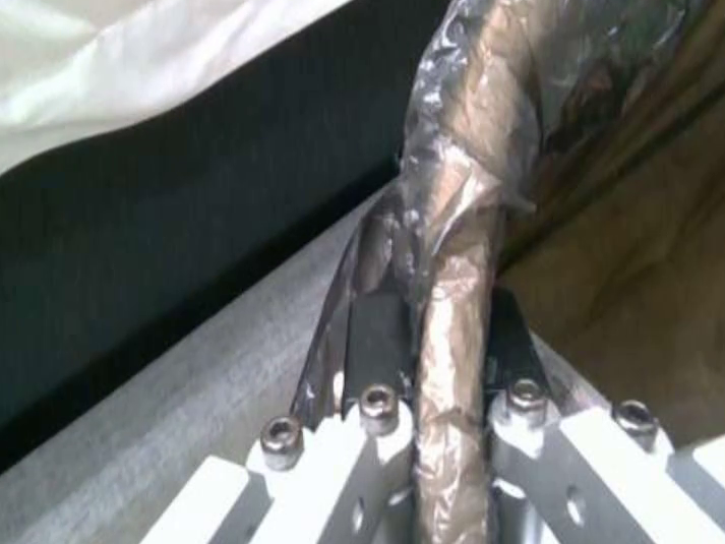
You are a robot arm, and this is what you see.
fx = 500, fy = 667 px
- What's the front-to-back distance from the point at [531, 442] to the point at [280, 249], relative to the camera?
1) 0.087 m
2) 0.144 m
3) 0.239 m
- 3) 0.239 m
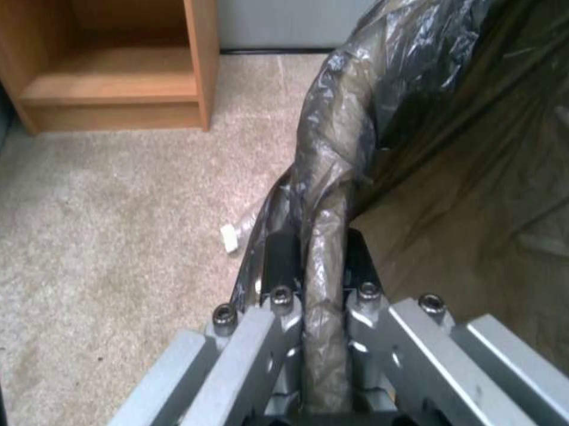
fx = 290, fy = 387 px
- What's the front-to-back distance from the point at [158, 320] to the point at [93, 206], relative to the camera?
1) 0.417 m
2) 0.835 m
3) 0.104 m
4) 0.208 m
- 3) 0.104 m
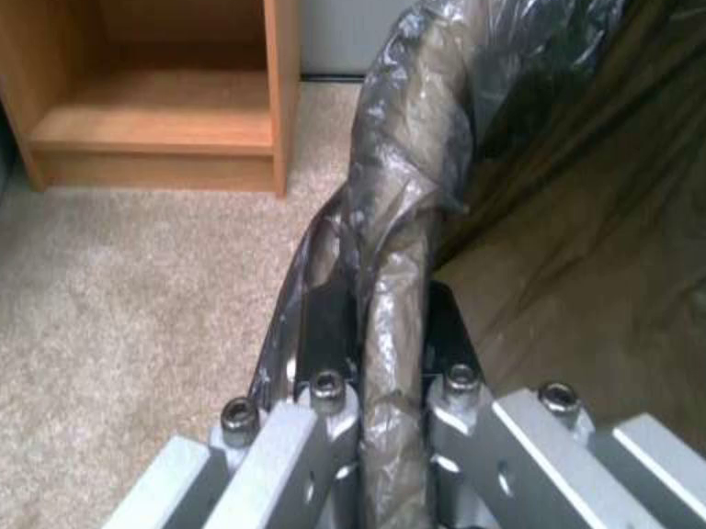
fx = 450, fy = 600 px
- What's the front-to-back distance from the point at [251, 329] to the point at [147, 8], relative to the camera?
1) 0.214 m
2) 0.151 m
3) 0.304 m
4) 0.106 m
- 3) 0.304 m
